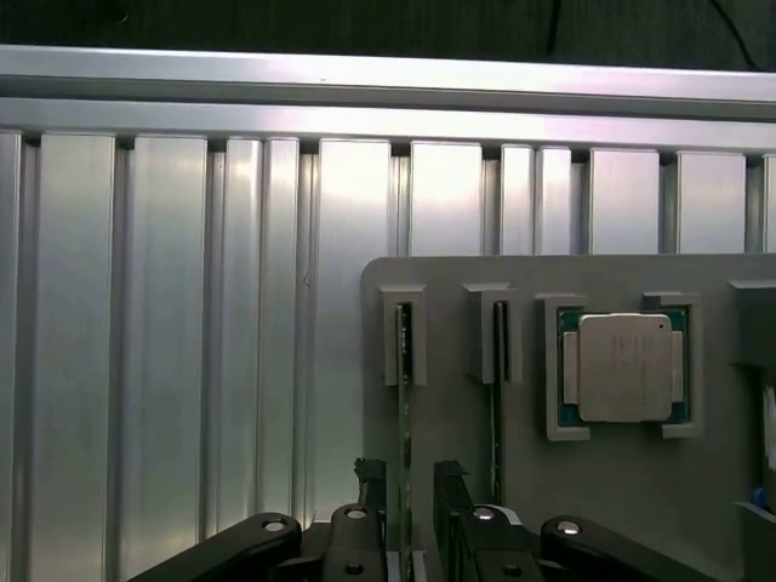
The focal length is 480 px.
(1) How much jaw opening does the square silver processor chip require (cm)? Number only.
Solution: 3.9
